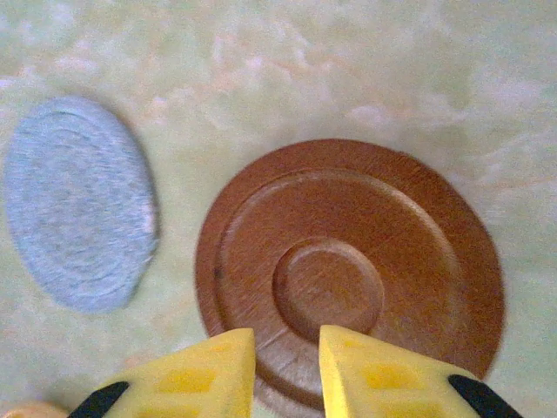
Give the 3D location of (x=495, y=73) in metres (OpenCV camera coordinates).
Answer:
(0.064, -0.041, 0.100)

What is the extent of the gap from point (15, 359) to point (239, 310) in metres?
0.181

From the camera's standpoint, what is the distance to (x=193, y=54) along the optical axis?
0.137 metres

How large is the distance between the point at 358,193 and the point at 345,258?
0.077ft

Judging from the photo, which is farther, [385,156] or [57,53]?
[57,53]

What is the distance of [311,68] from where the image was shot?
0.120m

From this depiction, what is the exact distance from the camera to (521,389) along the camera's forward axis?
0.358 ft

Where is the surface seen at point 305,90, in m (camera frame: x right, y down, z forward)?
(0.009, -0.043, 0.122)

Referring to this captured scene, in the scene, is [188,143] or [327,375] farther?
[188,143]

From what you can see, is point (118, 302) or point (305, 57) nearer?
point (305, 57)

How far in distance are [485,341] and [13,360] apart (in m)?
0.266

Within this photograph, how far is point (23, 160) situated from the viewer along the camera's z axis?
17.7 cm

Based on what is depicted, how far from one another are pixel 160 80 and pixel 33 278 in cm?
13.4

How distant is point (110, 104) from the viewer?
0.157 m

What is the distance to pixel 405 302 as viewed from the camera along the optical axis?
111 mm

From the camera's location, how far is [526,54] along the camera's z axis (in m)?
0.097

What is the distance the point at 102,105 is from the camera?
0.158m

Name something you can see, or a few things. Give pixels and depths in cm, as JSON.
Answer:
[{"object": "brown coaster", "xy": [348, 279], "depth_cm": 11.9}]
